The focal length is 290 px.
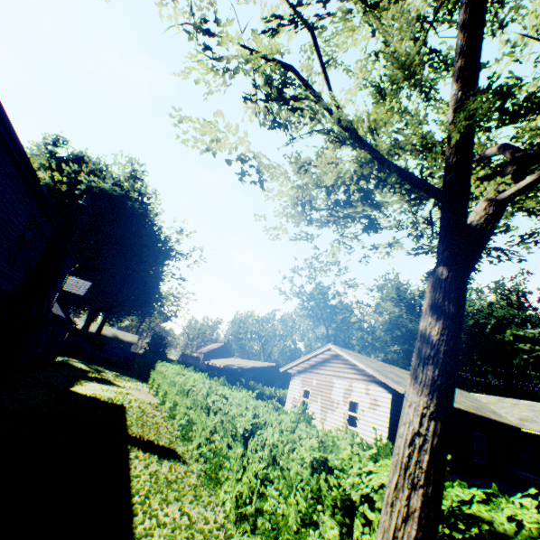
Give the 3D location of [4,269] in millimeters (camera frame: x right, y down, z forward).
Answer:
(-9441, -1, 10214)

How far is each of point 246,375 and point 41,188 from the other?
37.3 metres

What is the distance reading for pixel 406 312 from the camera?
78589 millimetres

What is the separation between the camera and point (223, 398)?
32.5ft

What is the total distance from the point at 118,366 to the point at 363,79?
135 feet

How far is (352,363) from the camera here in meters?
18.3

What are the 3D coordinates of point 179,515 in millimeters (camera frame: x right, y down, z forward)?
(-1903, 5155, 5930)

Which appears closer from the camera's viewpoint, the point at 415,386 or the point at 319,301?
the point at 415,386

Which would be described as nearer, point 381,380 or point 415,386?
point 415,386

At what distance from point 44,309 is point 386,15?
16890mm

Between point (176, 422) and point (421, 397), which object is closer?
point (421, 397)

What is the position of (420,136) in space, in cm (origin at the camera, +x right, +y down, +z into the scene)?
(166, -147, 324)

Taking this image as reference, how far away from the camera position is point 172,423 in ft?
43.6

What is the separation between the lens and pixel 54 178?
141 ft

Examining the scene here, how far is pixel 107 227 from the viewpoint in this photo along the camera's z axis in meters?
42.4

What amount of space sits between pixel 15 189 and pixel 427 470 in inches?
476

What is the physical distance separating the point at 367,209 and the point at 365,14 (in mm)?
1749

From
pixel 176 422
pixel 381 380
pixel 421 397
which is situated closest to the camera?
pixel 421 397

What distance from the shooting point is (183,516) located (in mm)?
5904

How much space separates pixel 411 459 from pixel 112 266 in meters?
59.7

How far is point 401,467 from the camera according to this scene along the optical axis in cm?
303

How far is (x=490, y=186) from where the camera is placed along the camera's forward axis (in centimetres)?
441

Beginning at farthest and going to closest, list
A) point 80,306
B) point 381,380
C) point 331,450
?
point 80,306, point 381,380, point 331,450
